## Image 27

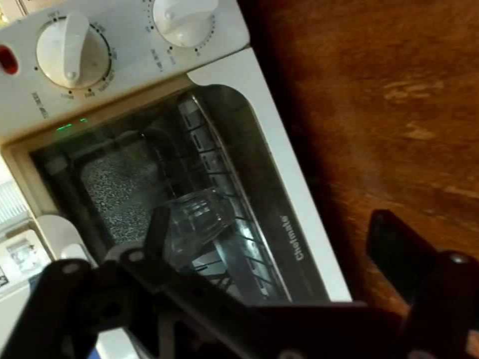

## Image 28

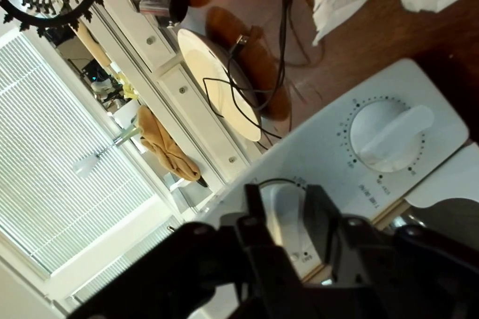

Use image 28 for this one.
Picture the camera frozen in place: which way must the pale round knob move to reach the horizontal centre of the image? Left
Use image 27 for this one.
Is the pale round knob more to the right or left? Left
